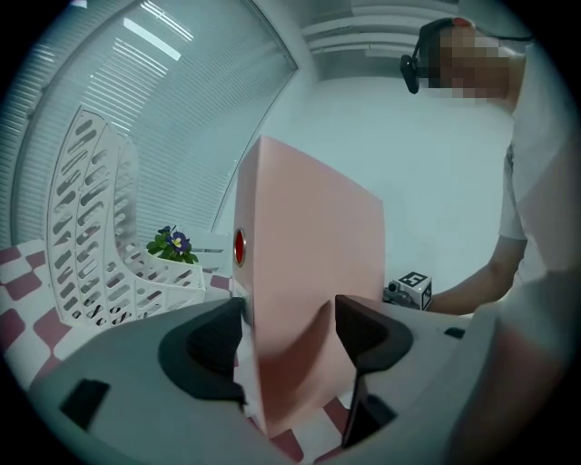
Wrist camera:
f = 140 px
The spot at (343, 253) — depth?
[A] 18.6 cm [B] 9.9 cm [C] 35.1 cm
B
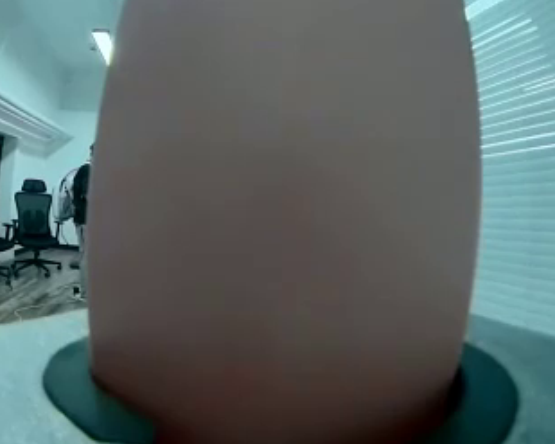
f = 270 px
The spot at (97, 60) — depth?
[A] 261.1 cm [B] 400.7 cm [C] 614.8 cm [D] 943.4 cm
B
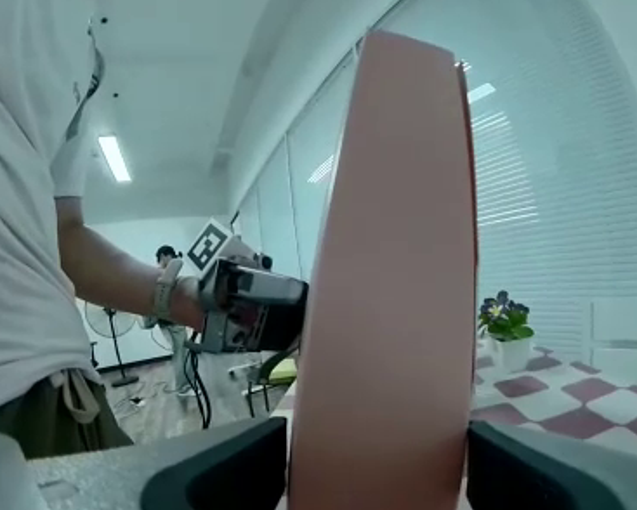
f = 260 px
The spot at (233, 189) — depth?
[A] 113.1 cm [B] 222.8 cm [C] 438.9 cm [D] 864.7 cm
C
